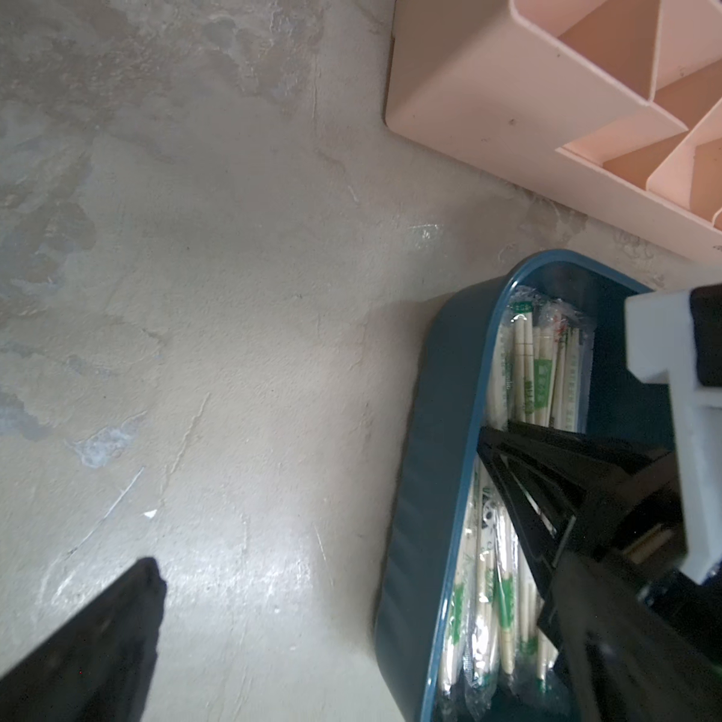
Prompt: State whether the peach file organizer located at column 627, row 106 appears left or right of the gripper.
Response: Right.

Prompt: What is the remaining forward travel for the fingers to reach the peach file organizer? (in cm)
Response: Approx. 13.1 cm.

